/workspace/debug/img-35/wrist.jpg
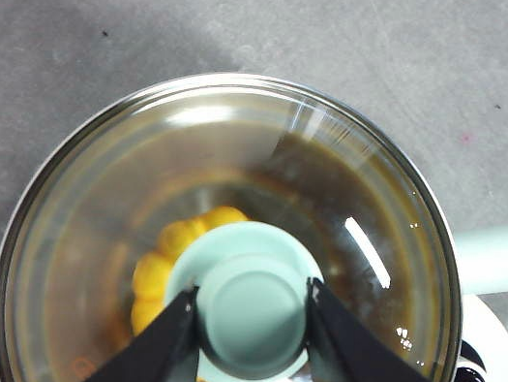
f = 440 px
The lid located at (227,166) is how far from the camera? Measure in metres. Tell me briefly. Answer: About 0.172m.
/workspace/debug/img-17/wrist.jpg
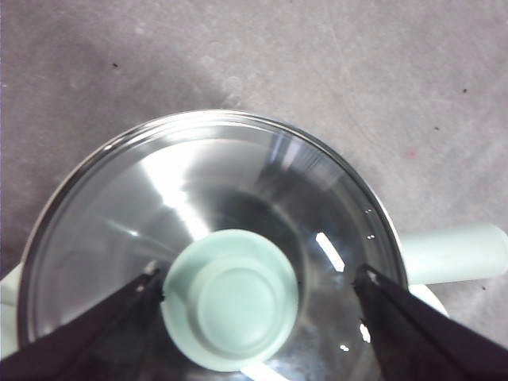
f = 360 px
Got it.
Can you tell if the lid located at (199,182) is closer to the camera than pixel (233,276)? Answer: Nope.
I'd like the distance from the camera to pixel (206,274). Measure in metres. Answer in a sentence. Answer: It's roughly 0.110m from the lens.
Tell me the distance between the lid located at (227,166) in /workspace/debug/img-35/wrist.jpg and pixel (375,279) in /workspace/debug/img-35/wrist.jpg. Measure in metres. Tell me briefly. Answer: Roughly 0.071m.
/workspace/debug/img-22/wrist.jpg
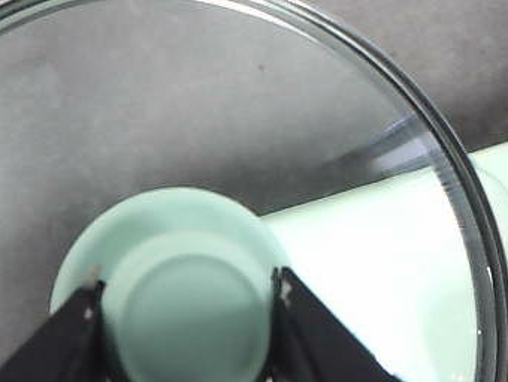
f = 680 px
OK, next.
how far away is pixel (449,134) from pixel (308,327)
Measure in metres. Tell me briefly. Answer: About 0.085m, straight-line.
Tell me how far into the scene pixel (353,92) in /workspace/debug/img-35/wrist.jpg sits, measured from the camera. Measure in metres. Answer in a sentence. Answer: Pixel (353,92) in /workspace/debug/img-35/wrist.jpg sits about 0.325m away.
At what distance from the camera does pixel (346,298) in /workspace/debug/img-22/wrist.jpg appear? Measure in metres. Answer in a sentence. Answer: Pixel (346,298) in /workspace/debug/img-22/wrist.jpg sits about 0.295m away.
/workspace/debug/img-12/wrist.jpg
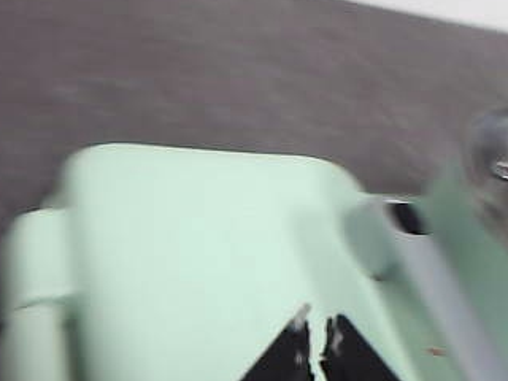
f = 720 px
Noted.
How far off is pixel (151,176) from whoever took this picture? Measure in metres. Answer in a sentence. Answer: That's 0.357m.
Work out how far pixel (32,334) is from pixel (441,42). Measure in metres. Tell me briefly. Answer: About 0.665m, straight-line.
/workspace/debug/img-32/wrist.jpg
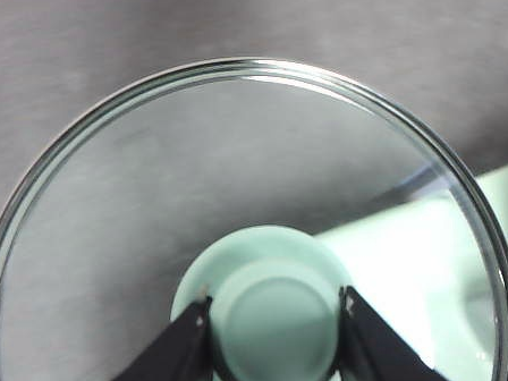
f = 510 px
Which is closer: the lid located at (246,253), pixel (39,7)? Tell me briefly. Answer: The lid located at (246,253).
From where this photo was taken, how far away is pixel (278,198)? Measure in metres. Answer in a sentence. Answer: I'd say 0.380m.
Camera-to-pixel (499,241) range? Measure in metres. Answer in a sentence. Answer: It's 0.154m away.
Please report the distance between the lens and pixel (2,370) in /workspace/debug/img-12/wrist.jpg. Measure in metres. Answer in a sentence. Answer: I'd estimate 0.316m.
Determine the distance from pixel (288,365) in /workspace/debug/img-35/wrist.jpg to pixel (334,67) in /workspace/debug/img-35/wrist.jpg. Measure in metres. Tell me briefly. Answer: Approximately 0.264m.
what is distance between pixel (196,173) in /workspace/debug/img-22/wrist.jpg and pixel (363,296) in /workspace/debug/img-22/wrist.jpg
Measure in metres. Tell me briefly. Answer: ~0.126m
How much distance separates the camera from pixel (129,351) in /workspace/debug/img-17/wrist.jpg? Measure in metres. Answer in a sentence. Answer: I'd estimate 0.098m.
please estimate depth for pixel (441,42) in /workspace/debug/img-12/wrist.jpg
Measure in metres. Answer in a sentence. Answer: Pixel (441,42) in /workspace/debug/img-12/wrist.jpg sits about 0.836m away.
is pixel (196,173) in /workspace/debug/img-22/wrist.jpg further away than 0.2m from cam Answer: Yep.
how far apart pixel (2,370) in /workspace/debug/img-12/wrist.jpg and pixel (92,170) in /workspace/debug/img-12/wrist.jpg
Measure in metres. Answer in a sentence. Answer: My estimate is 0.095m.
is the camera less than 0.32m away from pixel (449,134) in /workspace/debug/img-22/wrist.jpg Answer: Yep.
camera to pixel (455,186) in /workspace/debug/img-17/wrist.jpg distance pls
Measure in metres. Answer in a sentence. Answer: Its depth is about 0.334m.
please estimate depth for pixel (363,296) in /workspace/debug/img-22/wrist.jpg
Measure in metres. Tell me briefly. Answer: 0.296m from the camera.
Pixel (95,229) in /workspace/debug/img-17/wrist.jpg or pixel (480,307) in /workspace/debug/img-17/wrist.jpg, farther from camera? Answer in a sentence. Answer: Pixel (480,307) in /workspace/debug/img-17/wrist.jpg is more distant.
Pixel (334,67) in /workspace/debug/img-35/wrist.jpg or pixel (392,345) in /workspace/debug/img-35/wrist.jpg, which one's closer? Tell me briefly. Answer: Pixel (392,345) in /workspace/debug/img-35/wrist.jpg, I think.
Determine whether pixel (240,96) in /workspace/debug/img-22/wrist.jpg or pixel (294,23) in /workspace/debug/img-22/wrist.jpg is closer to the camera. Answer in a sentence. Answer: The closer one is pixel (294,23) in /workspace/debug/img-22/wrist.jpg.
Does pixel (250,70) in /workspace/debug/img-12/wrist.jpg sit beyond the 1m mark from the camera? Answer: Nope.
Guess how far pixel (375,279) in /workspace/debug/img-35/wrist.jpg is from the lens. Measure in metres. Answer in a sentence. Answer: I'd say 0.166m.
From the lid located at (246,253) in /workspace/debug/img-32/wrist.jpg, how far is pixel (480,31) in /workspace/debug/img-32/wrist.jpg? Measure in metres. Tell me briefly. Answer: Close to 0.375m.
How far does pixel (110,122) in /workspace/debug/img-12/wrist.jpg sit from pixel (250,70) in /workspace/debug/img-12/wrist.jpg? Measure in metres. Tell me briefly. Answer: About 0.162m apart.
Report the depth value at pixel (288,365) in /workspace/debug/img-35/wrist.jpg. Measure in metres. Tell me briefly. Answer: About 0.105m.
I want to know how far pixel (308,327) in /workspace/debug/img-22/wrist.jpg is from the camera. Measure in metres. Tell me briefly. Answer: Roughly 0.100m from the viewpoint.
